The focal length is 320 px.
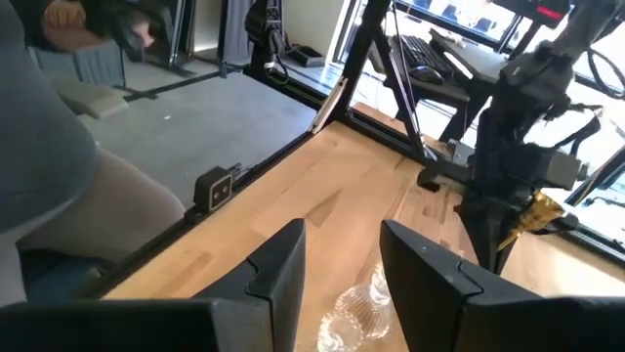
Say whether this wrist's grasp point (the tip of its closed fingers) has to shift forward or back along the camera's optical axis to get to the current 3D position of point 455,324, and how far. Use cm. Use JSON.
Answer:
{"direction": "back", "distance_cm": 4.9}

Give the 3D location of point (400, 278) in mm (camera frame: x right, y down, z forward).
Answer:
(22, 27, 86)

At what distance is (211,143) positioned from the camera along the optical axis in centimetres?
190.3

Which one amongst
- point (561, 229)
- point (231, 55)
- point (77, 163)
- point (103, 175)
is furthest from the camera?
point (231, 55)

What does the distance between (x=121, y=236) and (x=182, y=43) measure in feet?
8.092

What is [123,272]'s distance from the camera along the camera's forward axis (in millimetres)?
338

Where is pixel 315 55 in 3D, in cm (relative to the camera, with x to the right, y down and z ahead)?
(-3.2, -135.3, 351.4)

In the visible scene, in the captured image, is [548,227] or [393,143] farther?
[393,143]

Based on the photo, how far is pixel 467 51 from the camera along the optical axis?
4.241 feet

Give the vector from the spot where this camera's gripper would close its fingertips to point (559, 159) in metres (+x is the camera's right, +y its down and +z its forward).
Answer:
(0.222, -0.035, 0.195)

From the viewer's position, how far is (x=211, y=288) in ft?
0.203

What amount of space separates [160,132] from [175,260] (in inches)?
66.34

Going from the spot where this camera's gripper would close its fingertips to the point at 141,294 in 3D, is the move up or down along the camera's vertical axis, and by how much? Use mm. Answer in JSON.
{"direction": "down", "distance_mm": 104}

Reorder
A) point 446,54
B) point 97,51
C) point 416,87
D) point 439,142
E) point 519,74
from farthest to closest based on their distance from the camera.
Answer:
point 97,51 → point 446,54 → point 416,87 → point 439,142 → point 519,74

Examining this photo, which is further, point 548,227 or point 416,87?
point 416,87

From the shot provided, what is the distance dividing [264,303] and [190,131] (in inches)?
80.66

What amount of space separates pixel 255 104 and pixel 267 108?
9.3 cm

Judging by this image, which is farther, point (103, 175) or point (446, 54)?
point (446, 54)

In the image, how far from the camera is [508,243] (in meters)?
0.329

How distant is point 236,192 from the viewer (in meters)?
0.482

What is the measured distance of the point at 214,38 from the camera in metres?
2.928

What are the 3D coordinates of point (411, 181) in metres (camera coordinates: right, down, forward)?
(0.195, 0.009, 0.666)

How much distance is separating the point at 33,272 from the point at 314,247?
19.70 inches

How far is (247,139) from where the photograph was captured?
204.3 centimetres

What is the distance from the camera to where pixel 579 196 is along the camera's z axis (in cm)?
231.6

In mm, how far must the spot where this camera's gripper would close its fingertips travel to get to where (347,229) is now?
391

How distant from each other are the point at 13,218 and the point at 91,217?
12.1 centimetres
